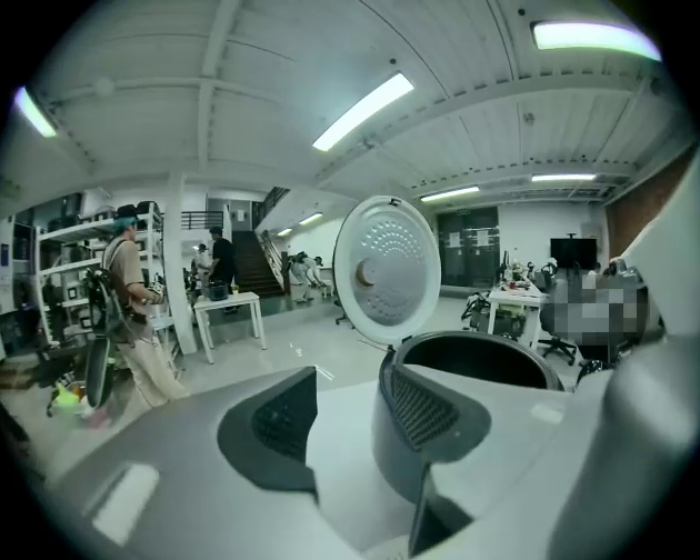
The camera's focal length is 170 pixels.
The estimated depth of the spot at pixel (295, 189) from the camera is 3.0 m.
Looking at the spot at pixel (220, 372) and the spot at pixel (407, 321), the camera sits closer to the spot at pixel (407, 321).
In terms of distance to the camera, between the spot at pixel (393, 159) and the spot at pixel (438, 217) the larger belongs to the spot at pixel (438, 217).
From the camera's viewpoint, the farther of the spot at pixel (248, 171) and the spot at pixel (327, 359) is the spot at pixel (248, 171).
